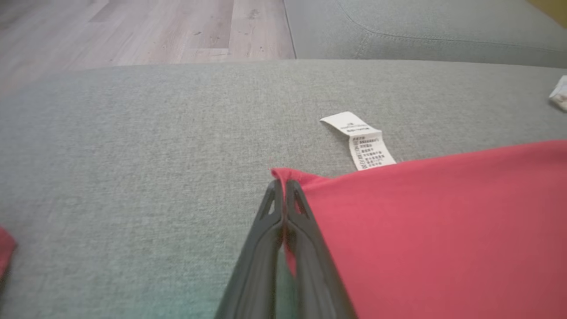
Query: quick q: the spot at (312, 242) under 5 centimeters from the cam?
Result: no
Query: Find the distance between the white care label at (361, 141) and the camera.
Result: approximately 14.9 centimeters
Query: Give the depth of the spot at (232, 83) relative to the camera.
Result: approximately 19.2 centimeters
Query: The spot at (330, 161) or the spot at (236, 99), farther from camera?
Result: the spot at (236, 99)
Query: is the spot at (133, 182) behind the spot at (210, 35) depth-wise
Result: no
Query: How far away from the viewer does the spot at (81, 85) sit?
Result: approximately 18.7 centimeters
